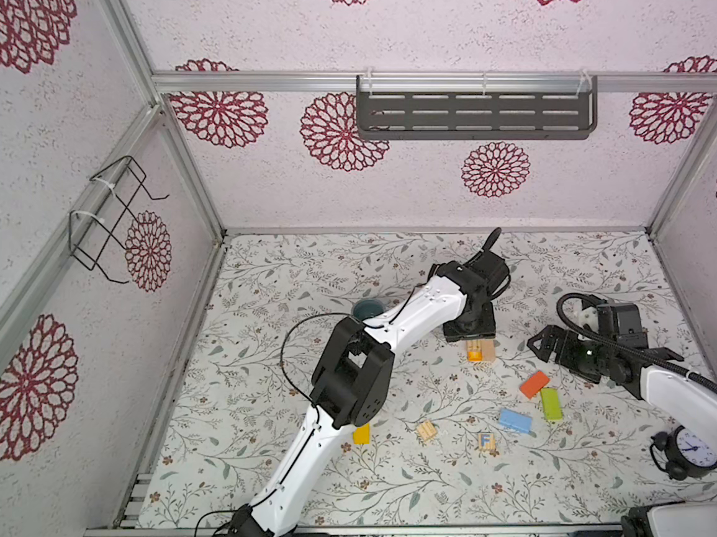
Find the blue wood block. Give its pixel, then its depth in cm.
(508, 418), 90.2 cm
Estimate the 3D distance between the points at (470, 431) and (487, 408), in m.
0.057
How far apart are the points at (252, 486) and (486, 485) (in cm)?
42.1
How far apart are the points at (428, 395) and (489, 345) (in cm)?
17.3
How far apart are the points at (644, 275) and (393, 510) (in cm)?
80.9
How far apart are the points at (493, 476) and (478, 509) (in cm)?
6.4
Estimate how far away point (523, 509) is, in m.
0.806
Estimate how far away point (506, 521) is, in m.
0.792
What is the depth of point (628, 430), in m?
0.899
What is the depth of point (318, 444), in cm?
62.8
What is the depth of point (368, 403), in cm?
60.8
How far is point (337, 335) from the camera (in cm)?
62.0
